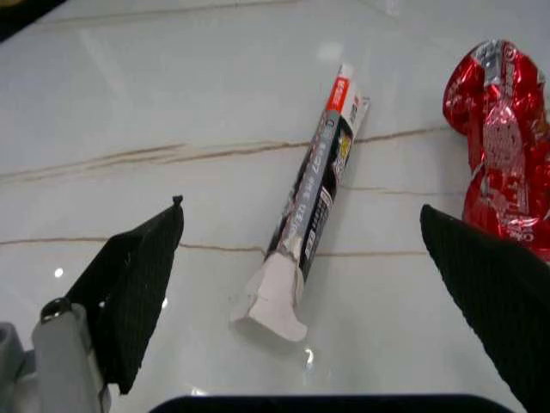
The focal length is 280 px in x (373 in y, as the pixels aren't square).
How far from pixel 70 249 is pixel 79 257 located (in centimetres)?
1.5

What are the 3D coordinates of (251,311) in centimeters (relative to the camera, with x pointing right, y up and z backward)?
(-1.1, -4.7, -16.6)

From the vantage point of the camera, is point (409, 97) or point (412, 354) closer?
point (412, 354)

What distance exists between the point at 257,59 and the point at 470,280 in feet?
1.096

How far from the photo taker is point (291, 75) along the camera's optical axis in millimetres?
336

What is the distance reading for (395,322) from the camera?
0.168 m

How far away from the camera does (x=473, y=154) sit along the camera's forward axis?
18.9 cm

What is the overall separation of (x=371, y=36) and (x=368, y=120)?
0.452 feet

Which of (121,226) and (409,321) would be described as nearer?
(409,321)

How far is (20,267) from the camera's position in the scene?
0.240 m

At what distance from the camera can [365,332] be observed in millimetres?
168

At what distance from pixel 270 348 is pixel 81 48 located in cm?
54.1

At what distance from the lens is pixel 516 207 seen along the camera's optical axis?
158 mm

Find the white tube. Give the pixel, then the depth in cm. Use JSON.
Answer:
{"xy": [310, 193], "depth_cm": 19.7}

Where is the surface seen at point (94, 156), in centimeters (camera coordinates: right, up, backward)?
(-19.8, 4.2, -31.1)

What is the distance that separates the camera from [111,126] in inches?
13.30

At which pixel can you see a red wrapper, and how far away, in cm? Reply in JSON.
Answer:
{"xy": [498, 145], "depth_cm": 17.6}

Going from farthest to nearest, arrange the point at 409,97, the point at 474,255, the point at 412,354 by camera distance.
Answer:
the point at 409,97 > the point at 412,354 > the point at 474,255

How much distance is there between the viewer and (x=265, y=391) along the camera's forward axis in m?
0.159
